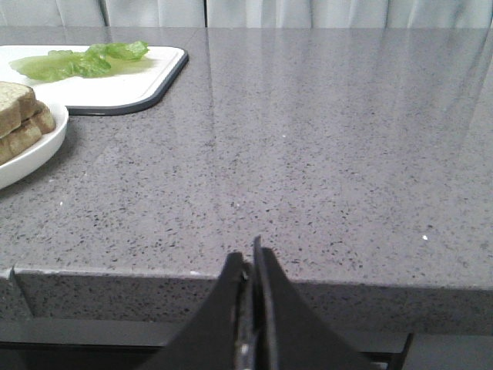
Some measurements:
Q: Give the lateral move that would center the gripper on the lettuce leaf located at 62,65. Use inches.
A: My estimate is 8.6 in left.
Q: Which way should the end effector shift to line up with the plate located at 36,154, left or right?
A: The answer is left.
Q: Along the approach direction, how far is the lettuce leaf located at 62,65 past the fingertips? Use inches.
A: The lettuce leaf located at 62,65 is 14.5 in ahead.
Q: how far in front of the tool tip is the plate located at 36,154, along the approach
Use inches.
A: Looks like 6.2 in.
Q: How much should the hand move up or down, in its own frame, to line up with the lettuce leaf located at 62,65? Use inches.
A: The gripper should go 1.4 in up.
